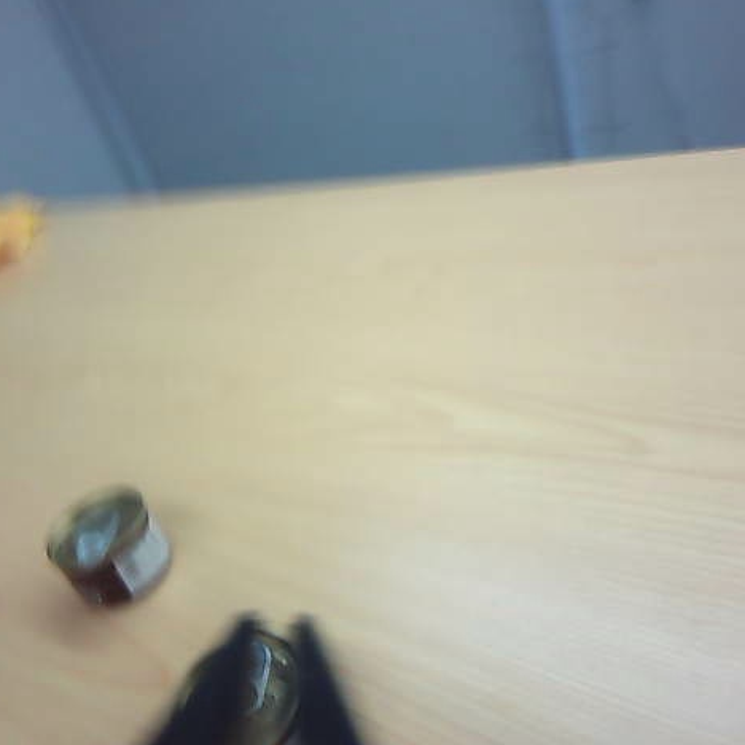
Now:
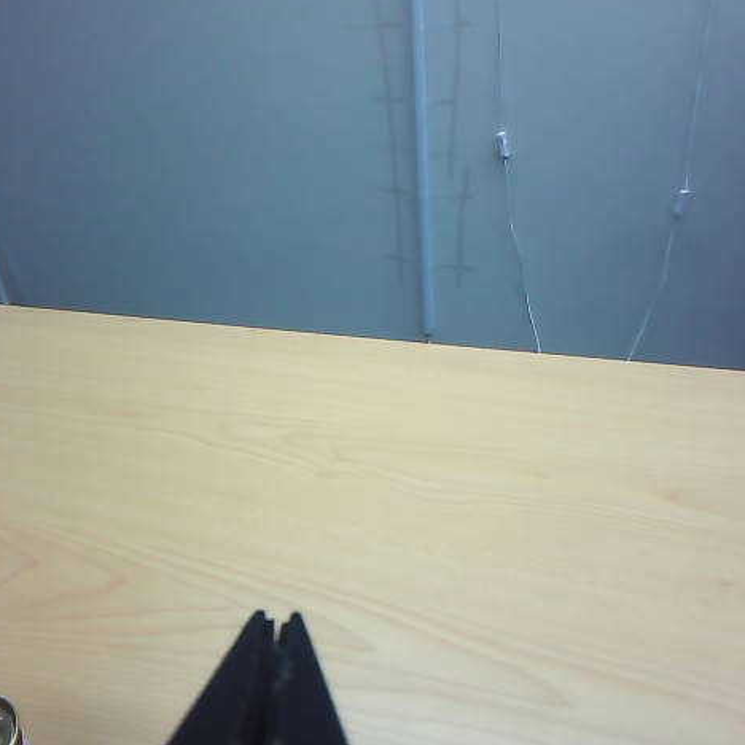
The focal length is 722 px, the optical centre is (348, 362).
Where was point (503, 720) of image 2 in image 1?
[590, 471]
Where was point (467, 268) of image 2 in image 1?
[621, 128]
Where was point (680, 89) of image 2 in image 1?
out of view
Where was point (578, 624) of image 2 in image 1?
[681, 387]
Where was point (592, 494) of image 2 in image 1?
[711, 272]
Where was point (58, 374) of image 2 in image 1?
[188, 251]
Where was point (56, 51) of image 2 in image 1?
out of view
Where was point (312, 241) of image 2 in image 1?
[449, 128]
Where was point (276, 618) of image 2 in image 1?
[372, 411]
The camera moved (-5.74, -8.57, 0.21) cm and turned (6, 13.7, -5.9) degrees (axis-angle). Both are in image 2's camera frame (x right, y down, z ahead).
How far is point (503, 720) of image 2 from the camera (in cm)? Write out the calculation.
Same point in image 1: (590, 471)
Lens distortion: small
Without the rotation = (590, 471) rotated by (-6, -13.7, 5.9) degrees = (397, 558)
Parallax in y = 558 - 720 = -162 px
Pixels from centre = 558 - 362 = 196 px
Depth = (focal length * move down - pixels from centre * move ahead) / parallax = (722 * (-8.57) - 196 * 0.21) / (-162) = (-6187.54 - 41.16) / (-162) = -6228.7 / (-162) = 38.4 cm
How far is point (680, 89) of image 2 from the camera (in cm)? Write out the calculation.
Same point in image 1: out of view, so can't triangulate
Estimated depth ≈ 178.3 cm
